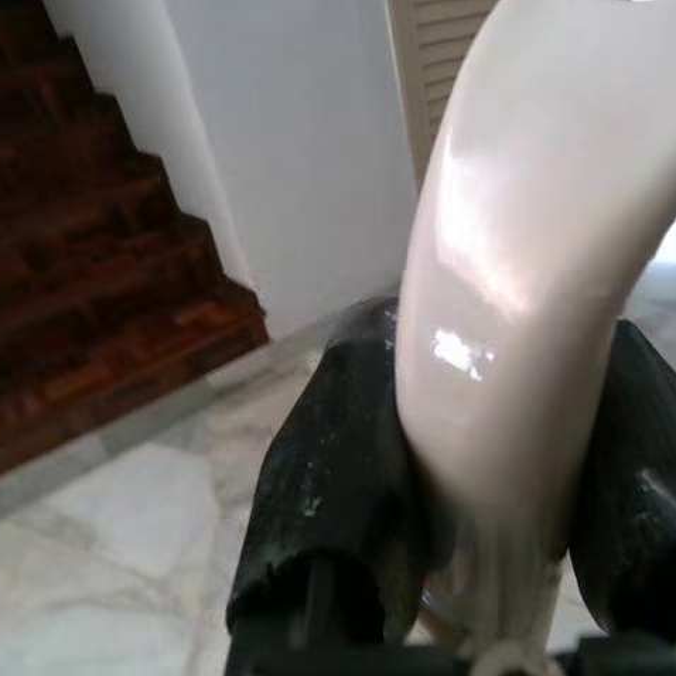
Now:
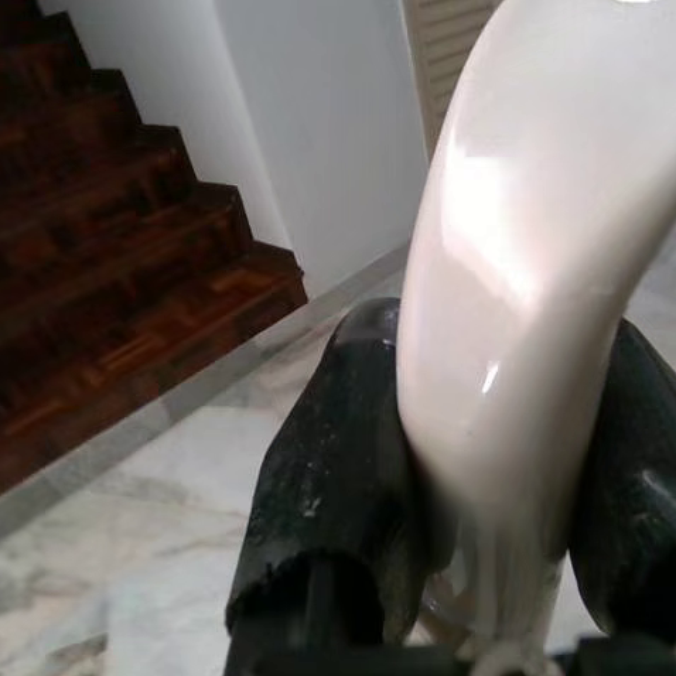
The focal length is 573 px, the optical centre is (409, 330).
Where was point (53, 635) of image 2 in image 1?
out of view
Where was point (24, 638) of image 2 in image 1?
out of view
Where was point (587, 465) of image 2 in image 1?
on the gripper
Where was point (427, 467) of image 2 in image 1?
on the gripper
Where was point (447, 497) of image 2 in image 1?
on the gripper
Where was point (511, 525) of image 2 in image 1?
on the gripper
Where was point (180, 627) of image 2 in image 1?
out of view
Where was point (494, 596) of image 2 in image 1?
on the gripper
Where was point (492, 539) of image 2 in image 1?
on the gripper
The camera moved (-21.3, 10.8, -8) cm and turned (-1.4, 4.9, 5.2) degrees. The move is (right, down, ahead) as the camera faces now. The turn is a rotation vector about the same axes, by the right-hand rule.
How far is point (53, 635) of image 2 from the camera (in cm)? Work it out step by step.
Same point in image 1: out of view, so can't triangulate
Depth by eye ≈ 93.5 cm
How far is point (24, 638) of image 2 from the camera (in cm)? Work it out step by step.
Same point in image 1: out of view, so can't triangulate
Depth by eye ≈ 93.9 cm
